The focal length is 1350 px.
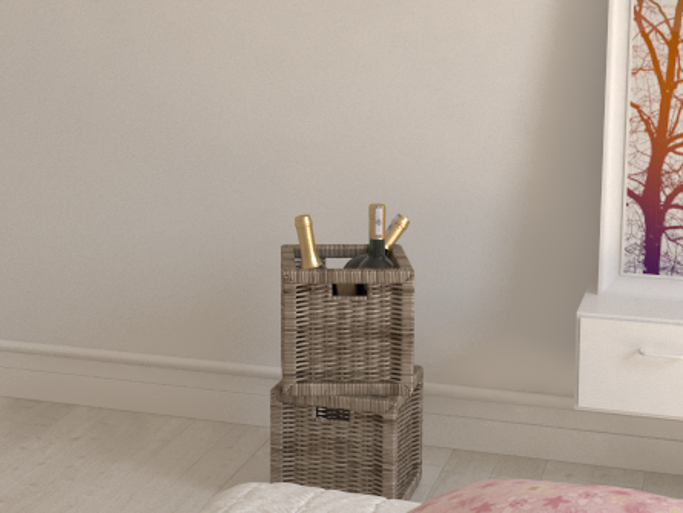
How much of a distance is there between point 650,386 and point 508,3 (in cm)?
92

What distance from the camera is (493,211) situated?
324cm

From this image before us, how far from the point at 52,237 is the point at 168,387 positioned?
0.50 meters

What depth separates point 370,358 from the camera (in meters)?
2.90

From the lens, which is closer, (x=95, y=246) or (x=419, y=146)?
(x=419, y=146)

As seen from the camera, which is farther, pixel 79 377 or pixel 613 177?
pixel 79 377

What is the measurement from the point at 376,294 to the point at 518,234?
52cm

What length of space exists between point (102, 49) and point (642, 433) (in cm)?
162

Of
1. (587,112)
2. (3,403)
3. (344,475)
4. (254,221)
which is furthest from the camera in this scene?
(3,403)

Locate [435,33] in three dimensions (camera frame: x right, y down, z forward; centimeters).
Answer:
(22, -53, 319)

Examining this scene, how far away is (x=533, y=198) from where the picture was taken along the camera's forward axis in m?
3.21

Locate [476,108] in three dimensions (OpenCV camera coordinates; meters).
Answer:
(0.32, -0.35, 3.20)

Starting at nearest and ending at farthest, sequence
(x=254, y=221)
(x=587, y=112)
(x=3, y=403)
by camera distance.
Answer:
(x=587, y=112) → (x=254, y=221) → (x=3, y=403)

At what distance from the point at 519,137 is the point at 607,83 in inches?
10.7

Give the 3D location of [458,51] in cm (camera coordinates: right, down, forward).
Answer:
(28, -48, 319)

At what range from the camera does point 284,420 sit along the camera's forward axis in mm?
2942

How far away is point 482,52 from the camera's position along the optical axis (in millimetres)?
3172

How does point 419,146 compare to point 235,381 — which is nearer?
point 419,146

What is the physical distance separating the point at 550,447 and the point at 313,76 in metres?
1.05

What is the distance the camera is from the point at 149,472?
319 centimetres

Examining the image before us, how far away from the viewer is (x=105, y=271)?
356 cm

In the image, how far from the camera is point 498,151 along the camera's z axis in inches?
126

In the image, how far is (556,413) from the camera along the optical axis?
330 cm
